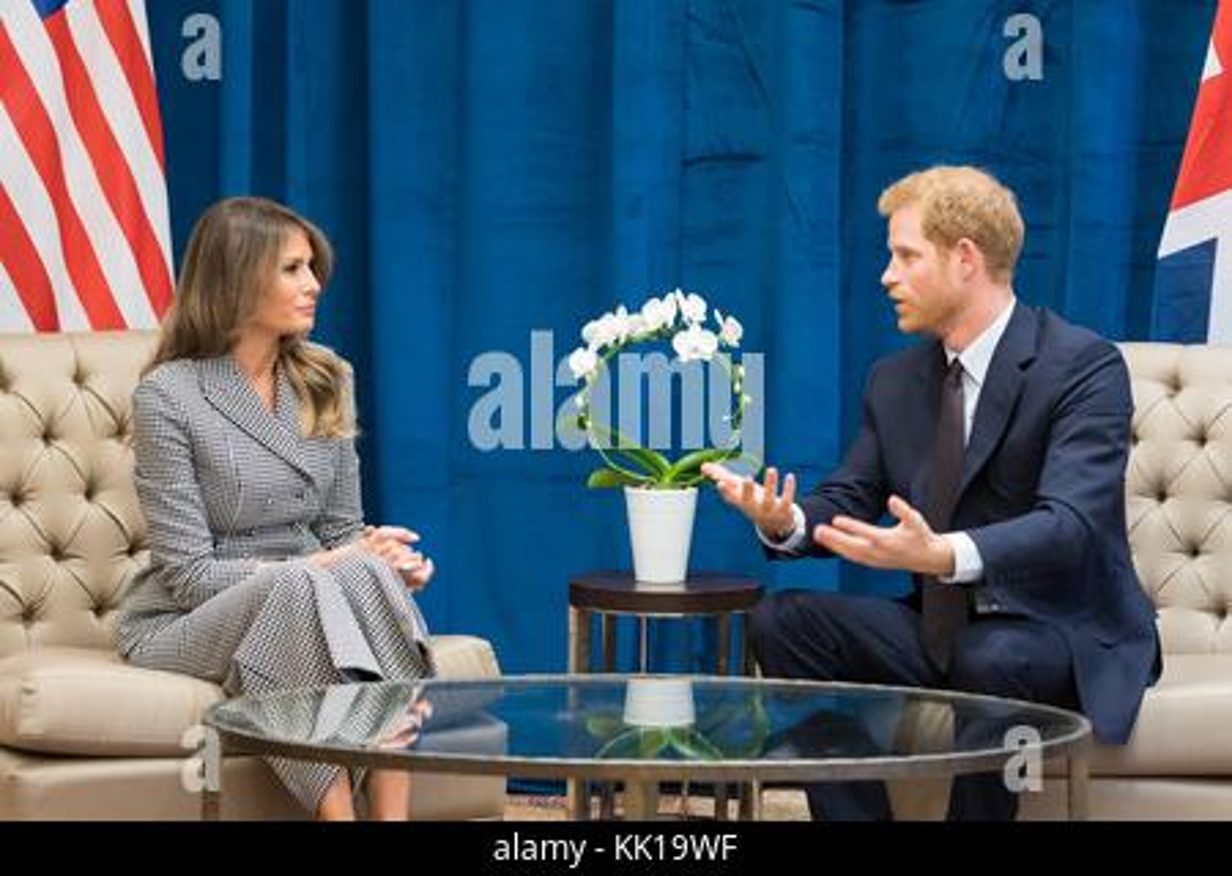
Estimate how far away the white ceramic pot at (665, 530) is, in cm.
957.8
